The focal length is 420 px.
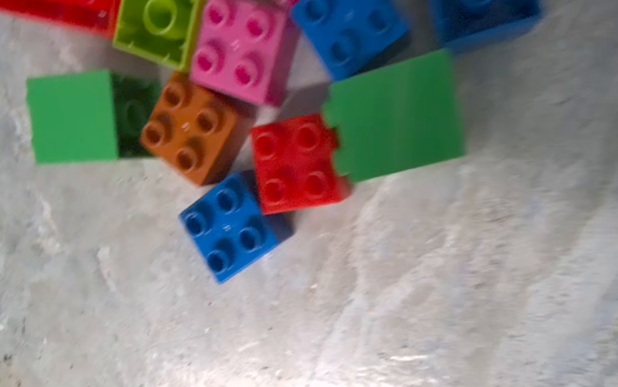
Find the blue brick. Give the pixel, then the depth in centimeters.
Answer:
(231,229), 17.0 centimeters

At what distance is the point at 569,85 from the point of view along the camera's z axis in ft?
0.504

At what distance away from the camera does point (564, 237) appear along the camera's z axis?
0.157 metres

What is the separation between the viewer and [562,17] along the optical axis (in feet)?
0.502

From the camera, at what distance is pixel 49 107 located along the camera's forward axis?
174mm

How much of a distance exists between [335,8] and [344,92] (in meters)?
0.032

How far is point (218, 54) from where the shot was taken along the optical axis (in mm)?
165

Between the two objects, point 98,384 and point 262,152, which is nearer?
point 262,152

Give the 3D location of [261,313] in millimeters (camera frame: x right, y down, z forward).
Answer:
(-21, 51, 190)

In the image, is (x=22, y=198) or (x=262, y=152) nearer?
(x=262, y=152)

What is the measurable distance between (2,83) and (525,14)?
9.21 inches

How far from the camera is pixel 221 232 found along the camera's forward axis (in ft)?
0.562

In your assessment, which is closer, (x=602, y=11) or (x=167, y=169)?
(x=602, y=11)

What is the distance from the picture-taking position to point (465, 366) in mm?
170

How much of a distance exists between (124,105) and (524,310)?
179 millimetres

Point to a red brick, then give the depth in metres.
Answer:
(299, 163), 0.162 metres

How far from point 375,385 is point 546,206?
98 millimetres

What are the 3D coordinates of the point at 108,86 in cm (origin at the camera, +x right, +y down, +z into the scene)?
(-7.8, -3.9, 16.9)

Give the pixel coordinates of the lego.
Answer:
(240, 48)

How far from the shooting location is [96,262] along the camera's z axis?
0.209m
